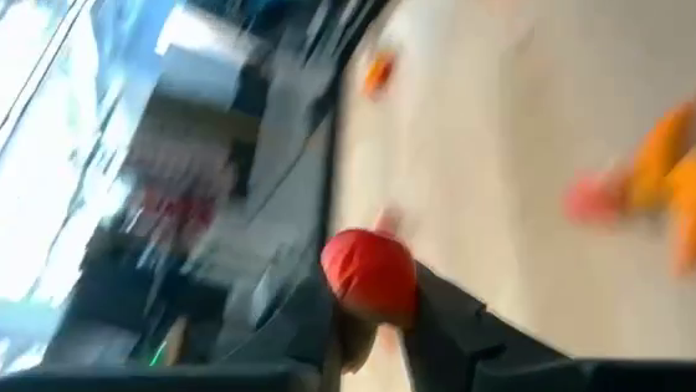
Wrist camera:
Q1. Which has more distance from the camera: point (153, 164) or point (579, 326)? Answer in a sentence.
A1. I think point (153, 164).

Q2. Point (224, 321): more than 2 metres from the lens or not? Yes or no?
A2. Yes.

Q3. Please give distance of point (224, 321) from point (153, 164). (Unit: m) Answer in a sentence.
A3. I'd say 1.41 metres.

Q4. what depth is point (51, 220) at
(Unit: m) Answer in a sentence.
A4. I'd say 3.00 metres.

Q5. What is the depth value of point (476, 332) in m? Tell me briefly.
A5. Around 0.06 metres.

